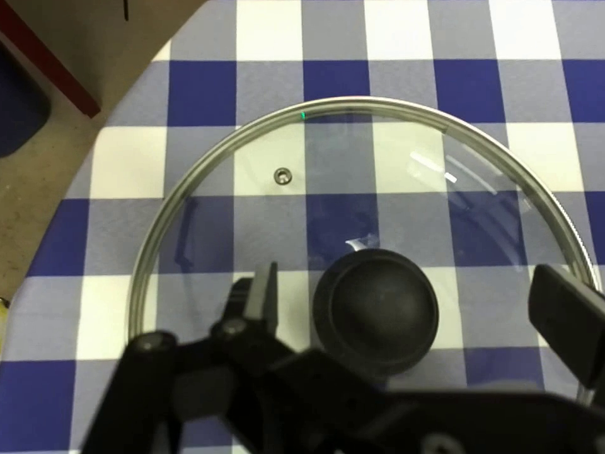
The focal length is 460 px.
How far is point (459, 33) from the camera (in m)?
0.289
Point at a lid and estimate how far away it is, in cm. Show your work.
Location: (352, 174)
Opposite edges: (165, 199), (597, 283)
Apparent size = sqrt((597 - 165)^2 + (283 - 199)^2) = 440 px
Actual size: about 23.6 cm
Depth = focal length * actual size / apparent size = 460 * 23.6 / 440 = 24.7 cm
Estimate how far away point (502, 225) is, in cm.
25.9
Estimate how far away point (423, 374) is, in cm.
24.0
